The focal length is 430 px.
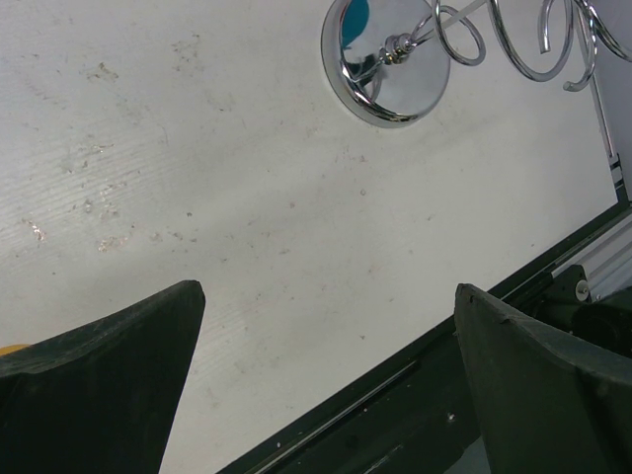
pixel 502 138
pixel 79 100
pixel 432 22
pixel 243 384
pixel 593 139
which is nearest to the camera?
pixel 79 100

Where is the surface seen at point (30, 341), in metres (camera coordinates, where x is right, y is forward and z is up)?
(-0.216, 0.333, -0.079)

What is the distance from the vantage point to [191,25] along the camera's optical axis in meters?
0.371

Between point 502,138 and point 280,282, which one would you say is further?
point 502,138

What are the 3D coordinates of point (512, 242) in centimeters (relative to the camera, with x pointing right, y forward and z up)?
(25.0, 52.8, -0.7)

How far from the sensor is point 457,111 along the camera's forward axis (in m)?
0.488

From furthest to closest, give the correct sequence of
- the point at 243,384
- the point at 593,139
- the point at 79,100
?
the point at 593,139
the point at 243,384
the point at 79,100

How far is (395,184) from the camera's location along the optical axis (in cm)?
45.6

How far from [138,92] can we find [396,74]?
241mm

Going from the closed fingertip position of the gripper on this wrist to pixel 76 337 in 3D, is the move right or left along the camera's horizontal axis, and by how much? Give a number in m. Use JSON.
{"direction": "left", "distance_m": 0.056}

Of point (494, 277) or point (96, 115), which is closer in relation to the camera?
point (96, 115)

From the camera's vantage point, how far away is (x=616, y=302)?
0.427m

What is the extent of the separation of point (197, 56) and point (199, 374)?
27.6 cm

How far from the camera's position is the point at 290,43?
1.332 feet

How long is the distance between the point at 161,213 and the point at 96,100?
0.328 ft

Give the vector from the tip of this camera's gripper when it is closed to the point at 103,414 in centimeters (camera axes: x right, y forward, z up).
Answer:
(-4.9, -5.8, -1.8)

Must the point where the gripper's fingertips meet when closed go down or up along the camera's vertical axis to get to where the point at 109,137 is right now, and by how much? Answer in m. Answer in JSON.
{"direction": "up", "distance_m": 0.098}

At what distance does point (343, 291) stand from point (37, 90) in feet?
1.005

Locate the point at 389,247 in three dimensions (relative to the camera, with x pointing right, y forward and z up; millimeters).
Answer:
(80, 455, -11)

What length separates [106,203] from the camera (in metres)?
0.350

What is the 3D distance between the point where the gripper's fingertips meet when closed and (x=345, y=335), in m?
0.301

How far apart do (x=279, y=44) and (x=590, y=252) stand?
0.512m

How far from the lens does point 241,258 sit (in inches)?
15.50

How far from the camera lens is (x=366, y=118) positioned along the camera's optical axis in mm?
435

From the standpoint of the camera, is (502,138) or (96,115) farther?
(502,138)

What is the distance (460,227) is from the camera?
0.494 meters

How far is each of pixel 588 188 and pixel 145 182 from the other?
577 mm
